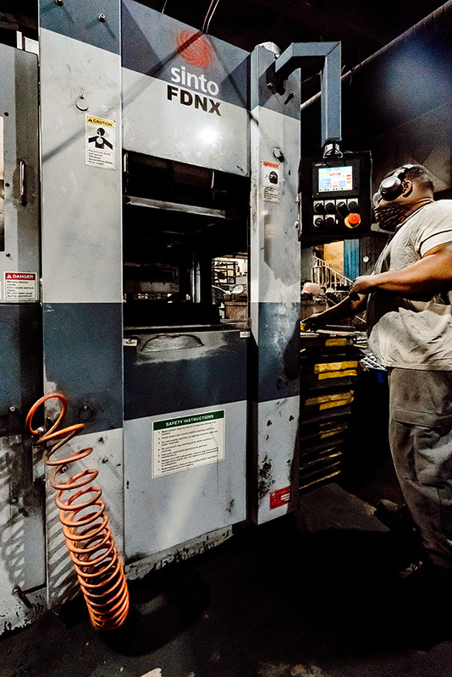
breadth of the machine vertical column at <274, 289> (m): 0.2
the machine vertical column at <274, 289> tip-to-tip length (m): 2.0
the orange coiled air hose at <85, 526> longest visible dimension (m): 0.8
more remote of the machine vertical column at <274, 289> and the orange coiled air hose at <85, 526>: machine vertical column
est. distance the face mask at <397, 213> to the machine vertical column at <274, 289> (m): 0.6
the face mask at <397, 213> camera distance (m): 1.7
